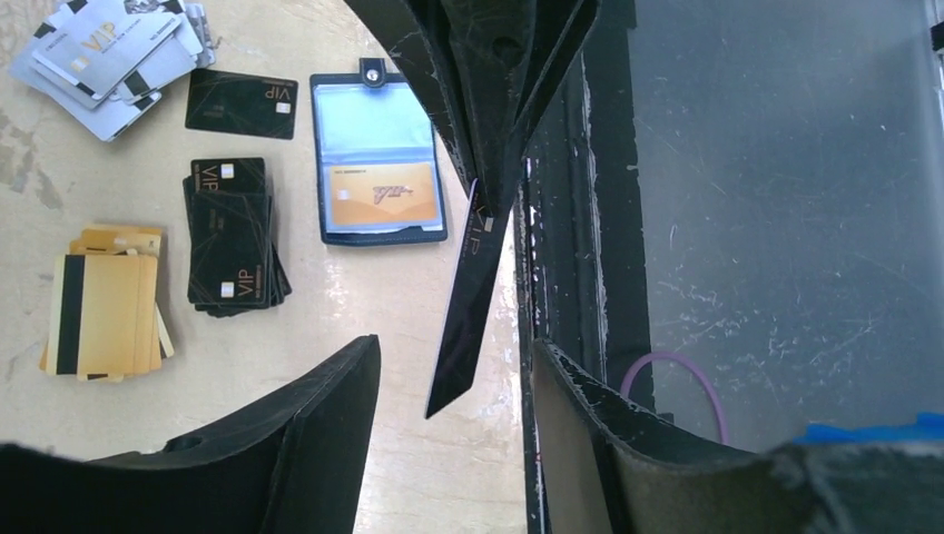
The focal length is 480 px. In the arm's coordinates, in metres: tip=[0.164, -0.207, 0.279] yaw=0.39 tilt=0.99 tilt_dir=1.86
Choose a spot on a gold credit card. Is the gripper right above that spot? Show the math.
Gold credit card: at (382, 194)
Going straight down, the gripper lands at: (449, 348)
Offset right in the image ~ -0.033 m
Offset up in the image ~ 0.122 m
Image right, in the arm's axes = (cos(yaw), sin(yaw)) = (cos(0.39), sin(0.39)) = (0.925, 0.380)
Image up, in the arm's axes = (-sin(yaw), cos(yaw)) = (-0.380, 0.925)
Move = offset right * image right + offset up * image up = -0.033 * (0.925, 0.380) + 0.122 * (-0.380, 0.925) = (-0.077, 0.100) m
Goal = tip + move = (0.164, -0.207) + (-0.077, 0.100) = (0.087, -0.107) m
Length of the move = sqrt((-0.077)**2 + 0.100**2) = 0.126 m
Lined up (within 0.02 m)? 0.126 >= 0.02, so no
